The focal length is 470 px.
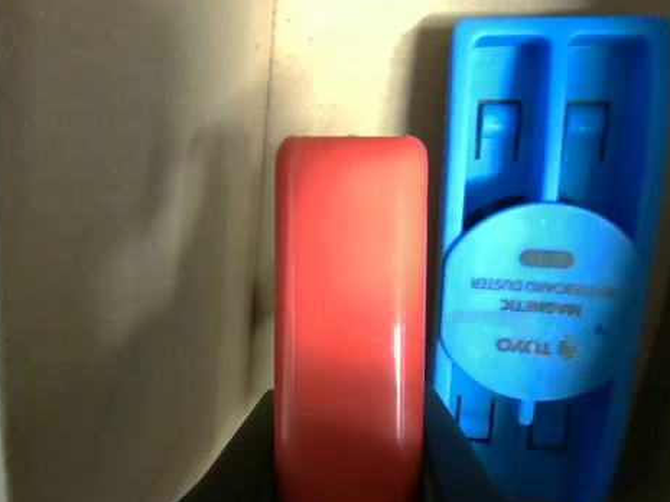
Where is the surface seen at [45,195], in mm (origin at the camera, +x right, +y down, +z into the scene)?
(-39, -7, 62)

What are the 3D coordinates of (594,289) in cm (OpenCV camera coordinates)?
(6.5, 1.0, 11.6)

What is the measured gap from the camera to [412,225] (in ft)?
0.217

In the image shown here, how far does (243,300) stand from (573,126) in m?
0.105

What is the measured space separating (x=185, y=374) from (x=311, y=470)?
56mm

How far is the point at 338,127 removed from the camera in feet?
0.477

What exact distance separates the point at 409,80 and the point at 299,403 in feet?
0.351

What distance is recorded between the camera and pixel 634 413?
0.147m

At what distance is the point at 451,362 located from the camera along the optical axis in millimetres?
130

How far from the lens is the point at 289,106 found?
147mm

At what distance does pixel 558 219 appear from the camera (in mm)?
115

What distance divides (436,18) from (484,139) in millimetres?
42

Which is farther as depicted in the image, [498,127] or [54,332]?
[498,127]

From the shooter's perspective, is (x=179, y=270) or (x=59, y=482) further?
(x=179, y=270)

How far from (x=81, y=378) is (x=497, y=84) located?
0.368ft

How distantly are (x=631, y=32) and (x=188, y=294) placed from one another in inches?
4.82

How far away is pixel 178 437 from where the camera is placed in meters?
0.110

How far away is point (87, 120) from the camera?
68mm

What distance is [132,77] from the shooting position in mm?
76

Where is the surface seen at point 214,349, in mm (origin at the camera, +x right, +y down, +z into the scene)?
(-32, 27, 127)

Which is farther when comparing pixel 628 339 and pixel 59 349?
pixel 628 339
